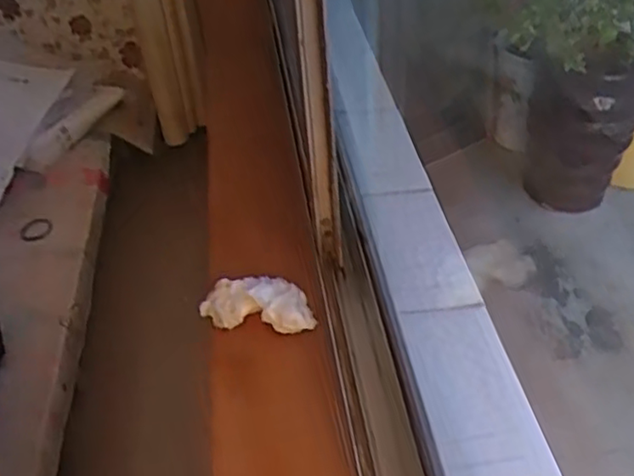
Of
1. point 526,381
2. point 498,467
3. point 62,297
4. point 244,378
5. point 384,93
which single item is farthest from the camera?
point 526,381

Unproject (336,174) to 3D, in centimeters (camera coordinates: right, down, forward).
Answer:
(1.9, -6.2, 66.5)

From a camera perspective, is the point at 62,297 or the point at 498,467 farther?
the point at 62,297

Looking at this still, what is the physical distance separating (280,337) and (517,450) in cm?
23.7

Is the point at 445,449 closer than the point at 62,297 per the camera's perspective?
Yes

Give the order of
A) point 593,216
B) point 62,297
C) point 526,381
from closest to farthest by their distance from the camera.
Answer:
point 62,297, point 526,381, point 593,216

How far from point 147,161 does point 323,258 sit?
5.724 ft

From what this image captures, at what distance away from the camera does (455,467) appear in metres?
0.555

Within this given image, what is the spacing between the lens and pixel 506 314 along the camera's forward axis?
5.769ft

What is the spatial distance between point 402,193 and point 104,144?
143.6 cm

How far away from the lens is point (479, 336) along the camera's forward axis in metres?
0.646

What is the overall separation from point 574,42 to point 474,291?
1.451 m

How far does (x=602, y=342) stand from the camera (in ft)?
5.949

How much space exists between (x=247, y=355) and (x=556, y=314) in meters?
1.327

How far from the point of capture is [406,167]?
815mm

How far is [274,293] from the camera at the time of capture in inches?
25.96

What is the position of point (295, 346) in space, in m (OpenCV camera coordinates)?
(-0.021, 0.104, 0.659)

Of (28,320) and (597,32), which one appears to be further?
(597,32)

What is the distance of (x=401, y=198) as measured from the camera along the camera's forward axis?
2.781 ft

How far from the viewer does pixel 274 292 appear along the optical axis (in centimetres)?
66.0

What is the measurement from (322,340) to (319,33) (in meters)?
0.282

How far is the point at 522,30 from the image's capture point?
5.632ft

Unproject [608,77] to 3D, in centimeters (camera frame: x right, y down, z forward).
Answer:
(76.3, -41.9, 178.6)
